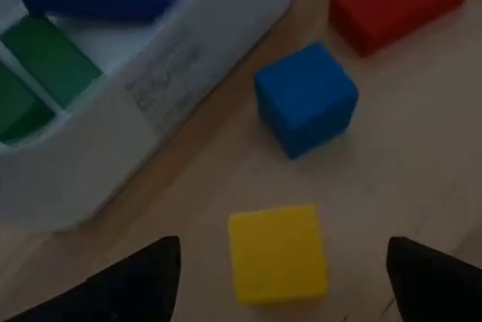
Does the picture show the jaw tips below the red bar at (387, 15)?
Yes.

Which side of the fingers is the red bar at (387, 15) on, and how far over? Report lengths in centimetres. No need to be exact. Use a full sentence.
Lining my fingers up with the red bar at (387, 15) takes a sideways move of 5 centimetres to the right.

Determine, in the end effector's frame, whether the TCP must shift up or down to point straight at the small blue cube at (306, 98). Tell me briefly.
It's up in the gripper's frame.

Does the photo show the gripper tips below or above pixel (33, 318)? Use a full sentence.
In the photo, the gripper tips are above pixel (33, 318).

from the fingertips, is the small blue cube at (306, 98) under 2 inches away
No.

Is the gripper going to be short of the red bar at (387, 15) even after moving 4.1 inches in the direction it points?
No.

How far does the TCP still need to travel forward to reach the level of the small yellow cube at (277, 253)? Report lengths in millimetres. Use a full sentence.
The along-axis distance from the fingertips to the small yellow cube at (277, 253) works out to 7 millimetres.

